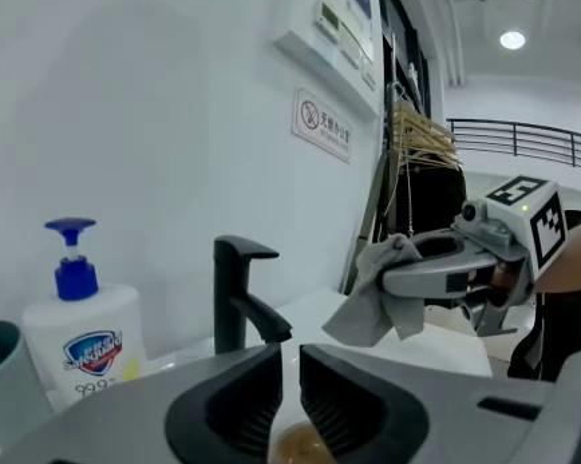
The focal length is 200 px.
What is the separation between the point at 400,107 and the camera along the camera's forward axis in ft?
2.317

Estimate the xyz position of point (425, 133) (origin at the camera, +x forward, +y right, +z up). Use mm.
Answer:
(735, 574, 436)

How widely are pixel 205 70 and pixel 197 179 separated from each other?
0.569 feet

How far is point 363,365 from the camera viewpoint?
0.069m

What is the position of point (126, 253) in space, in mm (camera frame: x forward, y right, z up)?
(208, -202, -23)

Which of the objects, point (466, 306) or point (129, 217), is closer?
point (466, 306)

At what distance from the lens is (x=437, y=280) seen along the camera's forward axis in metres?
0.142

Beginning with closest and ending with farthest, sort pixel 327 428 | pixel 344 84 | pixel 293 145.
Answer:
pixel 327 428 < pixel 293 145 < pixel 344 84

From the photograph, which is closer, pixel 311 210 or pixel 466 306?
pixel 466 306

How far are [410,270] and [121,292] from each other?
24.3cm

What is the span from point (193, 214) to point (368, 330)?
0.268 m

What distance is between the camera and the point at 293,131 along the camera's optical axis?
411mm

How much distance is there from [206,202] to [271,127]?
194 mm

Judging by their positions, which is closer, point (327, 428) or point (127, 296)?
point (327, 428)

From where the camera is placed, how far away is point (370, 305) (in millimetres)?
176

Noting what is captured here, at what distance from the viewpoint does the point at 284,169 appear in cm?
40.2

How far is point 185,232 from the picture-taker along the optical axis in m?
0.266

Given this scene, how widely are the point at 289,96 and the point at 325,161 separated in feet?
0.593

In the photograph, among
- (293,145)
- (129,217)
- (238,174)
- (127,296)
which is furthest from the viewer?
(293,145)

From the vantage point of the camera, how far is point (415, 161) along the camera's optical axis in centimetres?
107.7

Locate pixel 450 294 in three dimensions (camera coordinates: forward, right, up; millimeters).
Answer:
(139, 136, -51)

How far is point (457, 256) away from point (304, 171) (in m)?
0.358

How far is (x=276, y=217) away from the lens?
15.63 inches
